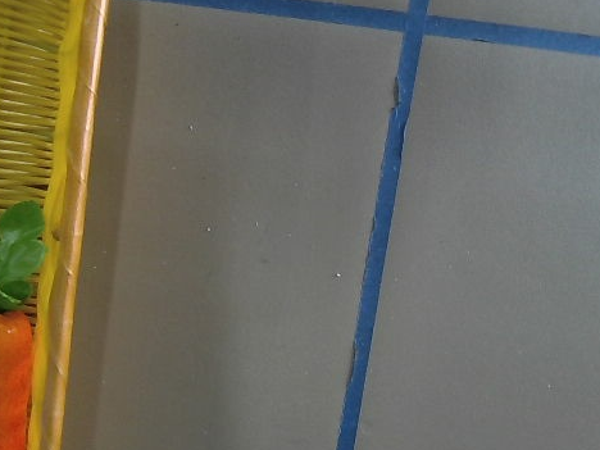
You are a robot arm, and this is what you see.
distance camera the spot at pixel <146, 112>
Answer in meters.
0.326 meters
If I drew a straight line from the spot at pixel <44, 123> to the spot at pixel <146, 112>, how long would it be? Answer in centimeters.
5.6 centimeters
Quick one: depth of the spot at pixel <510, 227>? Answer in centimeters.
33.5 centimeters
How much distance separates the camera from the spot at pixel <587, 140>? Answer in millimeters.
330 millimeters
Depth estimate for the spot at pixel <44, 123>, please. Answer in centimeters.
32.1 centimeters
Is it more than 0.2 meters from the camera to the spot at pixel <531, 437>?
yes
